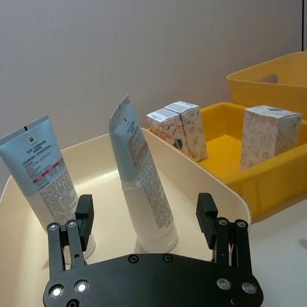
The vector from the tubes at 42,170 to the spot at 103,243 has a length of 13.3 cm.
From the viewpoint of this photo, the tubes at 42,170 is 26.3 cm away.
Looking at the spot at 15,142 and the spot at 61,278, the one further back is the spot at 15,142.
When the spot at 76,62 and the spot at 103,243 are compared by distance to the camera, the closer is the spot at 103,243.
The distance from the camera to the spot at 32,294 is 27.5 cm.
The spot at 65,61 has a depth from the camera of 41.2 cm.
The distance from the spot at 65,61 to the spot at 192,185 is 29.2 cm.
